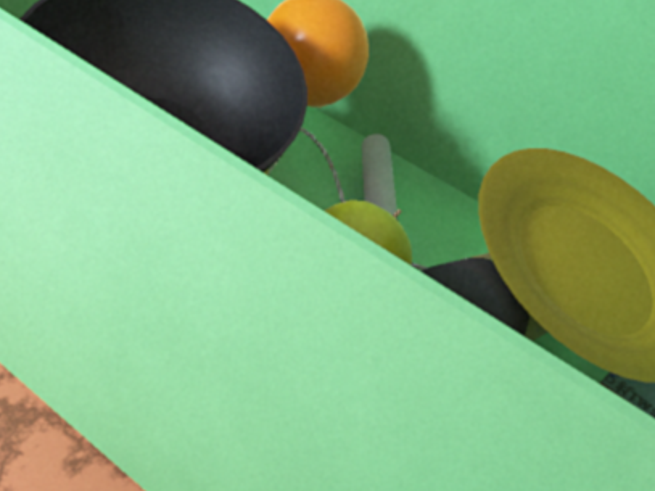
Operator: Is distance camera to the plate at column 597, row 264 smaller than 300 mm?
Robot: no
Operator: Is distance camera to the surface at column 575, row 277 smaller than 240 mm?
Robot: no
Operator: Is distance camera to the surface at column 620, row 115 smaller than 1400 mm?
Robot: yes
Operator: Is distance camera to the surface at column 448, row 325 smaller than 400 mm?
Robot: yes
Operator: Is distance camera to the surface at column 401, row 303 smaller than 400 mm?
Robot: yes
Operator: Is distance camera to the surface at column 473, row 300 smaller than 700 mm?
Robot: yes
